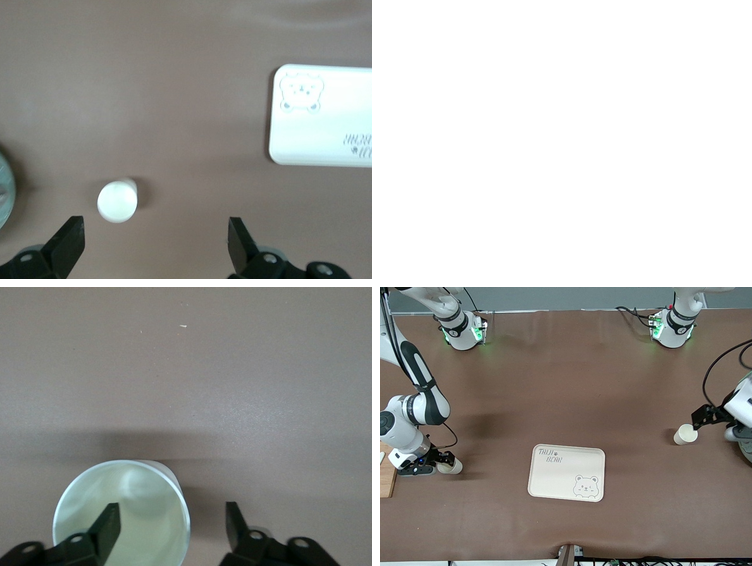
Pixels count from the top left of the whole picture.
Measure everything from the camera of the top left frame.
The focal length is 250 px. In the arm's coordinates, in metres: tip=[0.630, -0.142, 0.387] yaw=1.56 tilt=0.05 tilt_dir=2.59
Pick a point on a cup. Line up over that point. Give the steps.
Cup: pixel (118, 201)
Spot straight below the gripper: (162, 157)
Error right in the picture ≈ -0.089 m
Error up in the picture ≈ -0.078 m
Picture right, in the arm's axes = (cos(yaw), sin(yaw)) = (cos(1.56), sin(1.56)) = (0.011, 1.000)
Picture up, in the arm's axes = (-sin(yaw), cos(yaw)) = (-1.000, 0.011)
Move = error right × picture right + error up × picture up = -0.089 × (0.011, 1.000) + (-0.078) × (-1.000, 0.011) = (0.077, -0.090) m
Target = tip + move = (0.630, -0.142) + (0.077, -0.090) = (0.707, -0.232) m
Length of the move = √(0.077² + (-0.090)²) = 0.118 m
Lined up before moving (within 0.02 m)? 0.118 ≥ 0.02, so no
